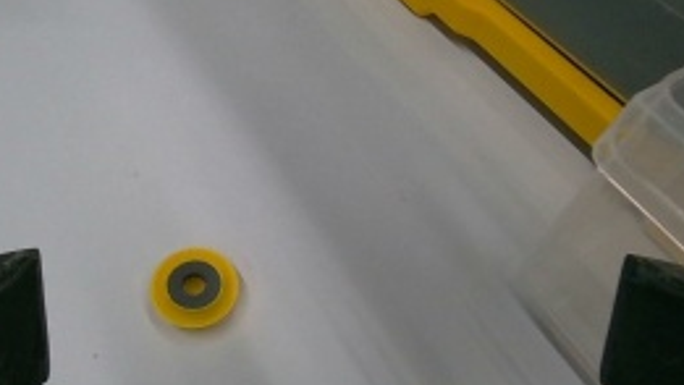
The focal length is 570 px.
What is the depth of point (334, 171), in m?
0.226
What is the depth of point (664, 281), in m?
0.077
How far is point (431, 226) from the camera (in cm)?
21.4
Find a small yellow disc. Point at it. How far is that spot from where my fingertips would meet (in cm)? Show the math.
Where the fingertips would meet: pixel (311, 258), depth ~ 11.2 cm
Small yellow disc: pixel (195, 284), depth ~ 19.6 cm
Forward = object depth - fingertip depth = 19.6 - 11.2 = 8.4 cm
Right of the fingertips ~ -3.3 cm
Down from the fingertips ~ 1.4 cm
Total distance = sqrt(forward**2 + right**2 + down**2) = sqrt(8.4**2 + (-3.3)**2 + 1.4**2) = 9.1 cm
